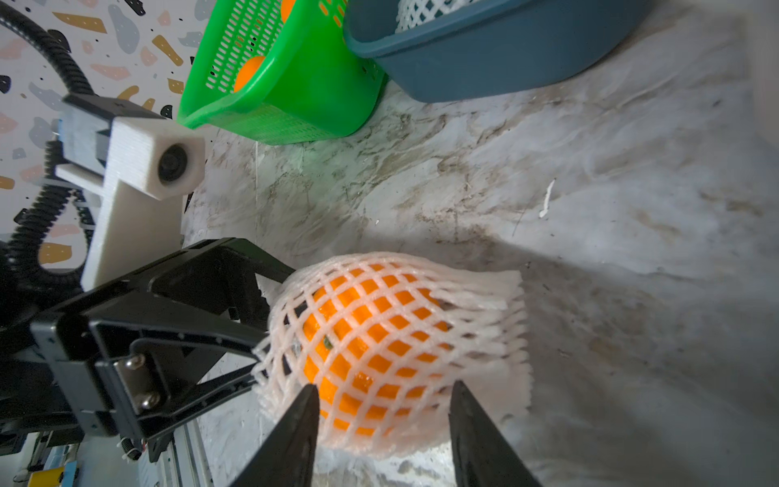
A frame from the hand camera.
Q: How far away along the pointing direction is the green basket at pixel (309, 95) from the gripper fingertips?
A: ~157 mm
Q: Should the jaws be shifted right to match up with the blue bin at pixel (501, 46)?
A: yes
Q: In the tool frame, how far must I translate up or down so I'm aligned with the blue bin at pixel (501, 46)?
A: up by 107 mm
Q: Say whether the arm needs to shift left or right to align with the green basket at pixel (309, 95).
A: left
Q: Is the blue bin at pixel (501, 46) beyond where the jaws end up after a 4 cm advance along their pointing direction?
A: yes
